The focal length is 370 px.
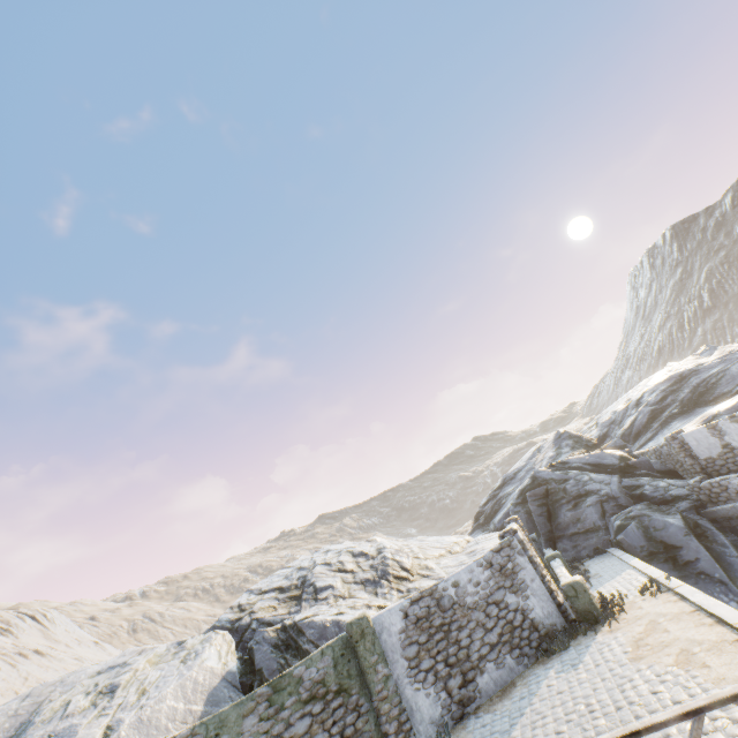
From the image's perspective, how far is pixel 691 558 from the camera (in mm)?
15195

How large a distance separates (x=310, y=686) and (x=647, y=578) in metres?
10.6

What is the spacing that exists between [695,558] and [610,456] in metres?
6.57

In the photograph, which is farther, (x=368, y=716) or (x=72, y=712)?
(x=72, y=712)

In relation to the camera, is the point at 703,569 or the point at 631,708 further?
the point at 703,569

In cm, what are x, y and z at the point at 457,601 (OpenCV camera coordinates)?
(266, 700, 1111)

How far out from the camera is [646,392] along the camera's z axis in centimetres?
2894

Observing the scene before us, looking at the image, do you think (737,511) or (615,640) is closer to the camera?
(615,640)

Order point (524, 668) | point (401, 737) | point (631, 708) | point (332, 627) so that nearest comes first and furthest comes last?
1. point (631, 708)
2. point (401, 737)
3. point (524, 668)
4. point (332, 627)

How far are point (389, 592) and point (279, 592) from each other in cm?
622

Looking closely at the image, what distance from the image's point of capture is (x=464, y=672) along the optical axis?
10156 millimetres

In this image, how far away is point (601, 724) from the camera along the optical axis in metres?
6.88

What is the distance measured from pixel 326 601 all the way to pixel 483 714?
8.64 metres

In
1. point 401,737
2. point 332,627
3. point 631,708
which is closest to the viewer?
point 631,708

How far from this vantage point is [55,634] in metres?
54.1

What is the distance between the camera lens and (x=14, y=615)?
179ft

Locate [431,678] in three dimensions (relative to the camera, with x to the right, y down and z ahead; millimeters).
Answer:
(1694, 8345, 9945)

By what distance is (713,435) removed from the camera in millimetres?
15961

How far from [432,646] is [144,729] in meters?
7.99

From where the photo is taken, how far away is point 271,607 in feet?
56.6

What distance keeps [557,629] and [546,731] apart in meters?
4.34

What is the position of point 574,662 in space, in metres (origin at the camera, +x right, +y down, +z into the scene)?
(5.29, 7.55, 9.49)

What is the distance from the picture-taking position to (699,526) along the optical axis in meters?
15.9
